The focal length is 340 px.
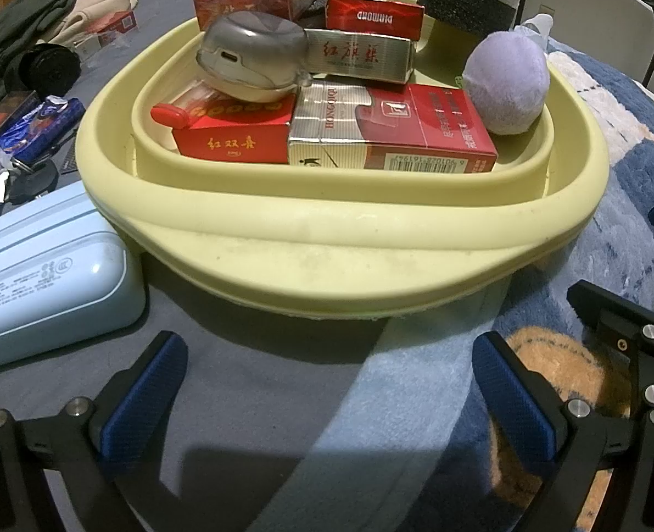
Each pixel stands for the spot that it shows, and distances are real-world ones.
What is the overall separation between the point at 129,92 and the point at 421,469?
8.36 inches

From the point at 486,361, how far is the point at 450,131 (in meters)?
0.09

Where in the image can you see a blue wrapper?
[40, 125]

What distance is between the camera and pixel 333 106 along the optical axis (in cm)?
13.1

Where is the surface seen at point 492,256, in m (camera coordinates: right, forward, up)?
(0.044, 0.081, 0.002)

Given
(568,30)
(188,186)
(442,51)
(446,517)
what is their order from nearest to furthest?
(446,517)
(188,186)
(442,51)
(568,30)

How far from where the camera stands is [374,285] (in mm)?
80

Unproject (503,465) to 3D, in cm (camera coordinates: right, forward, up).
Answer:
(5.8, 8.6, -6.7)

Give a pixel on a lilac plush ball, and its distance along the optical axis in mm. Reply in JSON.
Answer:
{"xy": [507, 84], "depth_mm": 127}

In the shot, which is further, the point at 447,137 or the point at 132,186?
the point at 447,137

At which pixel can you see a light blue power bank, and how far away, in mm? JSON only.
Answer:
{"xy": [40, 279], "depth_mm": 87}

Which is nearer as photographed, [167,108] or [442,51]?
[167,108]

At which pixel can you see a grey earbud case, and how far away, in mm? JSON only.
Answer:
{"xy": [252, 56], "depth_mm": 108}

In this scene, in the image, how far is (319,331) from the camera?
115mm

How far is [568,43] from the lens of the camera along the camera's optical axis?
124.8 cm

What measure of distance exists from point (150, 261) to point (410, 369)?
109 mm

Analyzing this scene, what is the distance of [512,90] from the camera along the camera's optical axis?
12.6 centimetres

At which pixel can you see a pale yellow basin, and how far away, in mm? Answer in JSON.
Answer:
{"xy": [331, 257], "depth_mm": 82}

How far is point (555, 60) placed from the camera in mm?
210

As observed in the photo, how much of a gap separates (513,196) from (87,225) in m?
0.16

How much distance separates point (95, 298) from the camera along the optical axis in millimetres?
94

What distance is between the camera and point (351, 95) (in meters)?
0.14
